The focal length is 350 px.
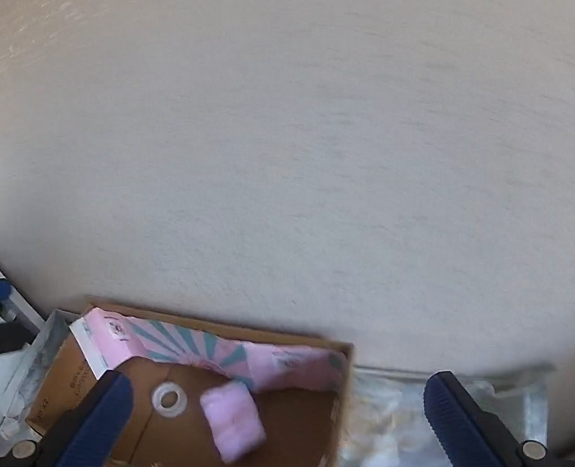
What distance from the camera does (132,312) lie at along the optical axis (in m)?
0.351

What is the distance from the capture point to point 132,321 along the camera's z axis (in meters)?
0.360

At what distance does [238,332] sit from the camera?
34.2cm

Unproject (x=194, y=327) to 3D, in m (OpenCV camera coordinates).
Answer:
(-0.097, 0.097, 0.345)

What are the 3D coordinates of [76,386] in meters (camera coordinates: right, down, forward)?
(-0.256, 0.180, 0.335)

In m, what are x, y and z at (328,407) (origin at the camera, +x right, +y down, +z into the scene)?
(0.050, 0.202, 0.369)

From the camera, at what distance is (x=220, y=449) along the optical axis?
12.13 inches

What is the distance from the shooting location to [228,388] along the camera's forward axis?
0.343 metres

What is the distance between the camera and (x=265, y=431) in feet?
1.153

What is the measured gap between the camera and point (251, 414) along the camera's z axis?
13.15 inches

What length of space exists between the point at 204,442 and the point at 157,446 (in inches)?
2.19

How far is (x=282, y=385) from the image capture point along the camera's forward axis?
378mm

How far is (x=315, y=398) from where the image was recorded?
1.241ft

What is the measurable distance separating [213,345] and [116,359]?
145 millimetres
